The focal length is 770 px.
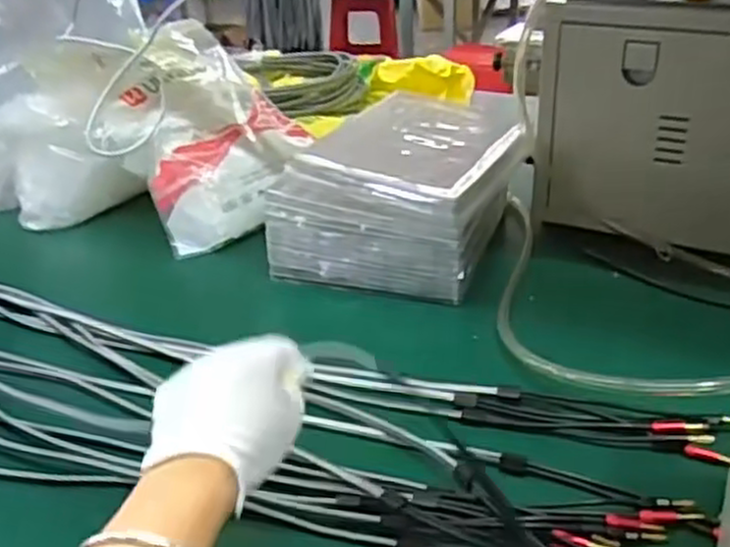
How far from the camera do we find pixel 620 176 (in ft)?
2.812

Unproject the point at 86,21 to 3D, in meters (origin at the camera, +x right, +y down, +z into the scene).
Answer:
(-0.379, -0.345, 1.061)

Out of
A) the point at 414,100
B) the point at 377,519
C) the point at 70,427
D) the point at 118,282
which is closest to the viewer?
the point at 377,519

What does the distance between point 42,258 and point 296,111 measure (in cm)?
45.4

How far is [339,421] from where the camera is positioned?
1.979 ft

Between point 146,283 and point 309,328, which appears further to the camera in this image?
point 146,283

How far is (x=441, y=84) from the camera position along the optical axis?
1260 millimetres

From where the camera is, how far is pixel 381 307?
2.806 feet

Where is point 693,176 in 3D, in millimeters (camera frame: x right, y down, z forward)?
(352, -104, 813)

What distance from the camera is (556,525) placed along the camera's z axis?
20.54 inches

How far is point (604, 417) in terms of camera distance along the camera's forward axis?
62.6cm

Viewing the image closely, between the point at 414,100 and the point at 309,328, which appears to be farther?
the point at 414,100

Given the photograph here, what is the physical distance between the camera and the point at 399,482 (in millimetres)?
559

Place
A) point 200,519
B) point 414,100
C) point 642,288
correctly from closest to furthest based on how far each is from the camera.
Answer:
point 200,519
point 642,288
point 414,100

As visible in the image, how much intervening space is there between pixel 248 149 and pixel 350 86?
428 millimetres

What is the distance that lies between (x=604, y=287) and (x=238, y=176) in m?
0.457

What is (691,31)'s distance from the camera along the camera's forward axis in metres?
0.773

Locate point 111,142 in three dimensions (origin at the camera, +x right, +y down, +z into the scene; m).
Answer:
(-0.310, -0.160, 0.951)

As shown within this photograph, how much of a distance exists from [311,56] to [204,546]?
3.835 feet

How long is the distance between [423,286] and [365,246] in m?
0.074

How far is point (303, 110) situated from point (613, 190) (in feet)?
1.917

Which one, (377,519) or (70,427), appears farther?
(70,427)

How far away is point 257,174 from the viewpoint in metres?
0.964
